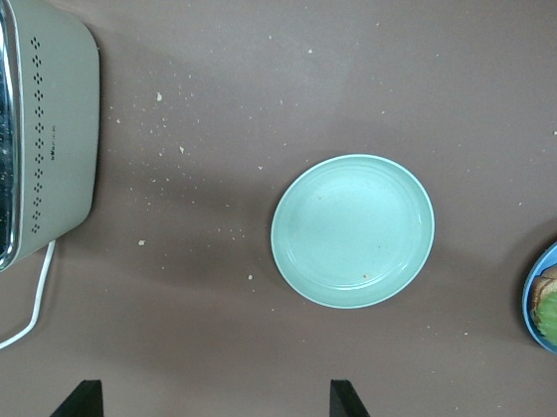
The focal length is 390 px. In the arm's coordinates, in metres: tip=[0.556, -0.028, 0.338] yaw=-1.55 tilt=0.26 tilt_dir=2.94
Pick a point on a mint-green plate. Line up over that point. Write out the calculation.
Mint-green plate: pixel (354, 223)
Spot straight below the gripper: (249, 200)
Gap right in the picture ~ 0.132 m
Gap up in the picture ~ -0.031 m
Picture right, in the arm's axes = (cos(yaw), sin(yaw)) = (cos(-1.55), sin(-1.55)) = (0.021, -1.000)
Picture up, in the arm's axes = (-sin(yaw), cos(yaw)) = (1.000, 0.021)
Move = gap right * picture right + gap up * picture up = 0.132 * (0.021, -1.000) + (-0.031) * (1.000, 0.021) = (-0.028, -0.133) m
Goal = tip + move = (0.556, -0.028) + (-0.028, -0.133) = (0.528, -0.161) m
Length of the move = sqrt((-0.028)**2 + (-0.133)**2) = 0.136 m
Lined up already (within 0.02 m)? 0.136 >= 0.02, so no
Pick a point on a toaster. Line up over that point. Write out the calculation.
Toaster: pixel (10, 67)
Spot straight below the gripper: (249, 200)
Gap right in the picture ~ -0.168 m
Gap up in the picture ~ 0.146 m
Picture right, in the arm's axes = (cos(yaw), sin(yaw)) = (cos(-1.55), sin(-1.55)) = (0.021, -1.000)
Picture up, in the arm's axes = (-sin(yaw), cos(yaw)) = (1.000, 0.021)
Move = gap right * picture right + gap up * picture up = -0.168 * (0.021, -1.000) + 0.146 * (1.000, 0.021) = (0.142, 0.171) m
Goal = tip + move = (0.556, -0.028) + (0.142, 0.171) = (0.698, 0.143) m
Length of the move = sqrt(0.142**2 + 0.171**2) = 0.222 m
Lined up already (within 0.02 m)? 0.222 >= 0.02, so no
